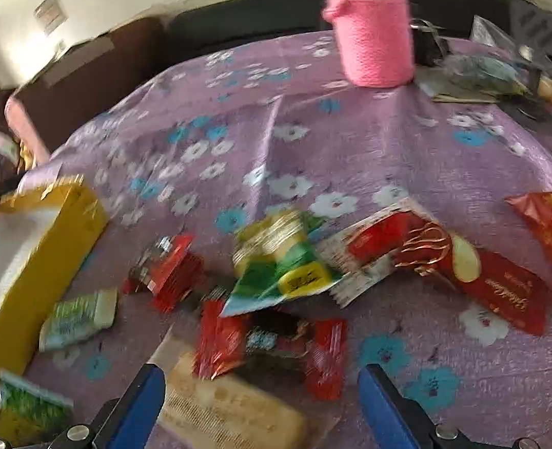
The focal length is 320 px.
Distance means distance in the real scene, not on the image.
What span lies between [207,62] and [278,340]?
0.572 metres

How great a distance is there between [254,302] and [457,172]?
156mm

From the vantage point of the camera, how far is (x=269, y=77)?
388 mm

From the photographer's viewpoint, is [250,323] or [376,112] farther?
[376,112]

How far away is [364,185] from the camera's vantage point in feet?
0.624

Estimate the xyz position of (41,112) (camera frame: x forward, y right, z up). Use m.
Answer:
(0.985, -0.937, 0.519)

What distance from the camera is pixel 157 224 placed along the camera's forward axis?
0.695 feet

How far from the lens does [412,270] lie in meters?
0.142

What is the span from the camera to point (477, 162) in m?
0.185

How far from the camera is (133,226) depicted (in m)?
0.219

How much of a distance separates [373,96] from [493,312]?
0.769 ft

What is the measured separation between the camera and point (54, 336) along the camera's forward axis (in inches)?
5.57

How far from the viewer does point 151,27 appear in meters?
1.436

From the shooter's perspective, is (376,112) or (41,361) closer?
(41,361)

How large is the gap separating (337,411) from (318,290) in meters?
0.049

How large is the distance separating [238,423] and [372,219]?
11.5 centimetres

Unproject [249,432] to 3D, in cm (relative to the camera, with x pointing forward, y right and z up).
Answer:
(9.7, -0.9, -7.5)

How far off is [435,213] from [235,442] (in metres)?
0.151

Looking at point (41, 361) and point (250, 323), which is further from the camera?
point (41, 361)

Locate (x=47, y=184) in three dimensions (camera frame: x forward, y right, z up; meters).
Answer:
(0.243, -0.213, 0.049)

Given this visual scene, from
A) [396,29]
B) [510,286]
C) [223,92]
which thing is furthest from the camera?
[223,92]

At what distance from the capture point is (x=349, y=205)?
181mm

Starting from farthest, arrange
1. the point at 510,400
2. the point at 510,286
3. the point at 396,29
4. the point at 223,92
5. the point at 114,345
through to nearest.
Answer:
the point at 223,92 > the point at 396,29 > the point at 114,345 > the point at 510,286 > the point at 510,400
